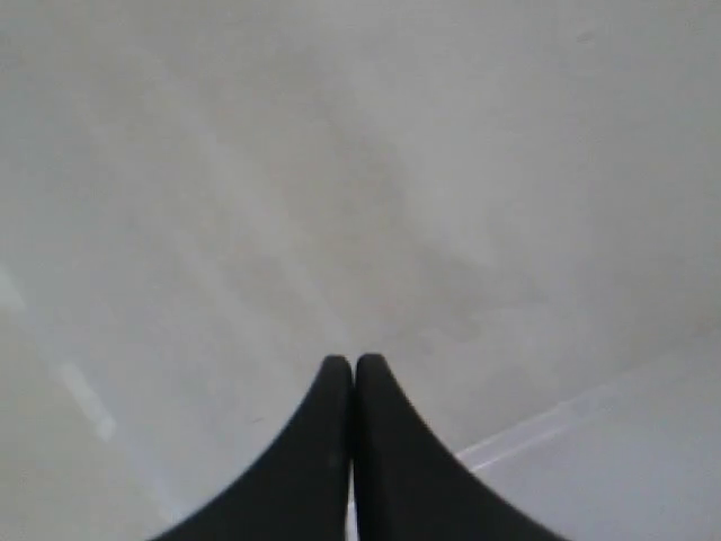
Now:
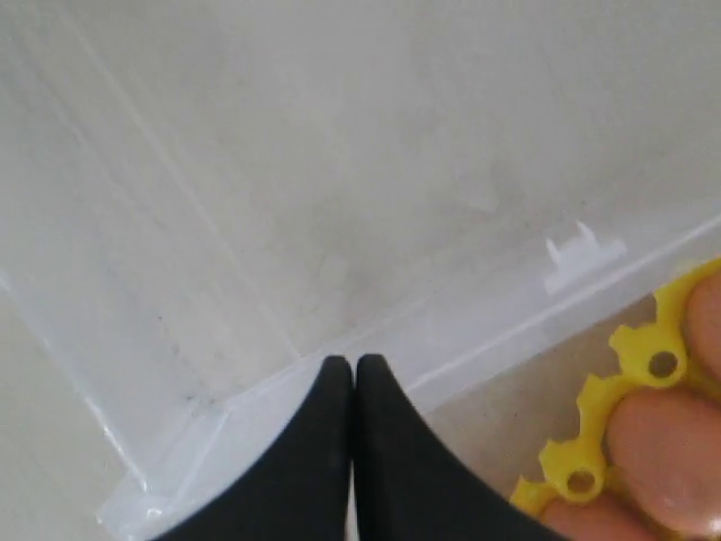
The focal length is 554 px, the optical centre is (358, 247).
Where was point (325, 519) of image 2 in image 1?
on the gripper
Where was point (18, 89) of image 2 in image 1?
[114, 226]
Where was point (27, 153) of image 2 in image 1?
[120, 302]
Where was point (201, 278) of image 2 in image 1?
hidden
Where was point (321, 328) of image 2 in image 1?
hidden
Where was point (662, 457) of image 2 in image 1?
out of view
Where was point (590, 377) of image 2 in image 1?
out of view
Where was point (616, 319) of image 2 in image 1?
out of view
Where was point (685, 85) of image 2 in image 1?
out of view
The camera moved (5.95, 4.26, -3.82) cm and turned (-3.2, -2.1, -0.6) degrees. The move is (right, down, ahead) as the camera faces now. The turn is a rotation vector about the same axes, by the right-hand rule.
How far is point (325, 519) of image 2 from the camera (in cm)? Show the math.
Same point in image 1: it moves with the camera, so can't triangulate
Depth ≈ 6.3 cm
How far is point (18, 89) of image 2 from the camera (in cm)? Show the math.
Same point in image 1: (114, 226)
Lens distortion: small
Without the rotation = (114, 226) rotated by (3.2, 2.1, 0.6) degrees = (137, 193)
Disparity in x = 137 - 18 = 119 px
Pixels from centre = 137 - 358 = -221 px
Depth = (focal length × move right - pixels from centre × move ahead) / disparity = (554 × 5.95 - (-221) × (-3.82)) / 119 = (3296.3 - 844.22) / 119 = 2452.08 / 119 = 20.6 cm
